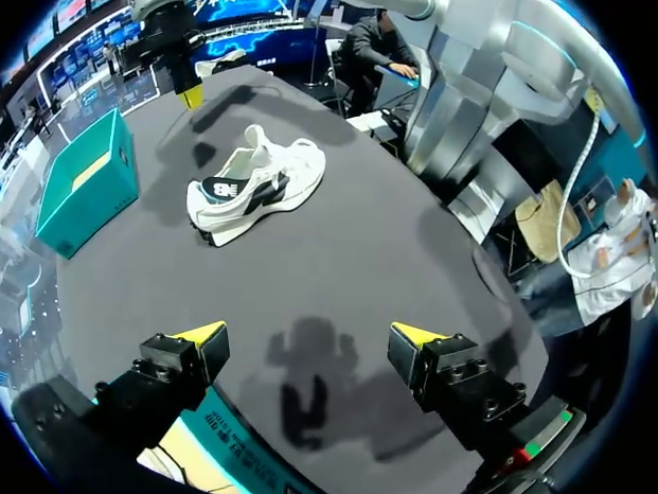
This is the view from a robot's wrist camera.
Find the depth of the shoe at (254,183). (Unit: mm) 322 millimeters from the camera.
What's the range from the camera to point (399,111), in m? 1.043 meters.
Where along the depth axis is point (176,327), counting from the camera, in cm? About 29.6 centimeters from the camera.
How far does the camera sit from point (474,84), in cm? I'd say 43.1 centimeters.
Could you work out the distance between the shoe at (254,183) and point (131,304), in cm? Roughly 33.2 centimeters in a straight line.
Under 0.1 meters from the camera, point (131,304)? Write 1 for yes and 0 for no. 0
